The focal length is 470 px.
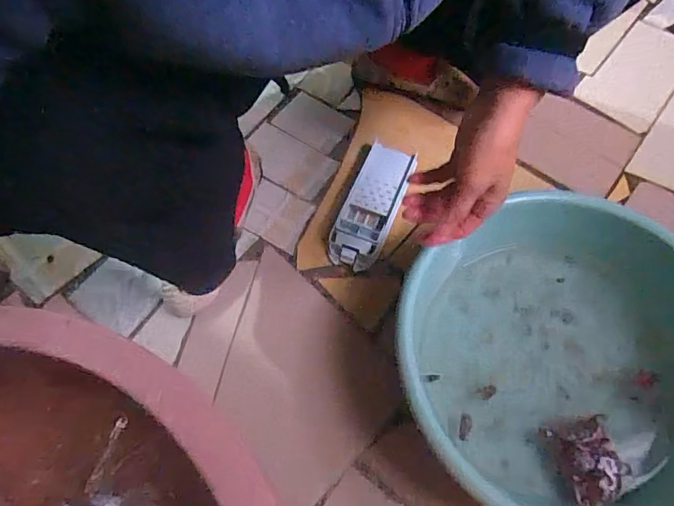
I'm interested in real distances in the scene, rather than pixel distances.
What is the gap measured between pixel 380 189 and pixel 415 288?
20.3cm

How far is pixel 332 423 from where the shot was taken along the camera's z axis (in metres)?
0.532

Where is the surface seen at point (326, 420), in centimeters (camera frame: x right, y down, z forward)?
(-1.1, 18.6, 53.4)

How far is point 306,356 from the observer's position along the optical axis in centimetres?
56.6

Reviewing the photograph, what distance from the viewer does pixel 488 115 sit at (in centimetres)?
37.8

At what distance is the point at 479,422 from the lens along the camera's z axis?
1.637 feet

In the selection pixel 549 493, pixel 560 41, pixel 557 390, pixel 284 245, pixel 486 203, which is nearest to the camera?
pixel 560 41

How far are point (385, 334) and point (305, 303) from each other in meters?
0.106

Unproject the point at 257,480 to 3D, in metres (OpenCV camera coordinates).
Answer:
(-0.059, 0.170, 0.364)

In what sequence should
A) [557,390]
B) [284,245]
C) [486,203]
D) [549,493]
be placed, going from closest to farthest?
1. [486,203]
2. [549,493]
3. [557,390]
4. [284,245]

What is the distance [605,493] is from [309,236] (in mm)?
423

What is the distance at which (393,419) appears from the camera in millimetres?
520

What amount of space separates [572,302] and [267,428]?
15.02 inches

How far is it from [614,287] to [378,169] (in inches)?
12.90

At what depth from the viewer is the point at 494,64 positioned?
37.1 centimetres

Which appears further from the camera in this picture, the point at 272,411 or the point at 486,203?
the point at 272,411

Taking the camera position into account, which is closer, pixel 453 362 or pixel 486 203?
pixel 486 203

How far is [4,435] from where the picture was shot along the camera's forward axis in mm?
454

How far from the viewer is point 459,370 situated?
0.527 metres

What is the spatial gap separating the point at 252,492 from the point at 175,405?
89mm

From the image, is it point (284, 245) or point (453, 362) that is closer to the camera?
point (453, 362)

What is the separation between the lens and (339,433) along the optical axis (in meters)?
0.527

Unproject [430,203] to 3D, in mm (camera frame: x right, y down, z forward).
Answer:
(87, -47, 432)
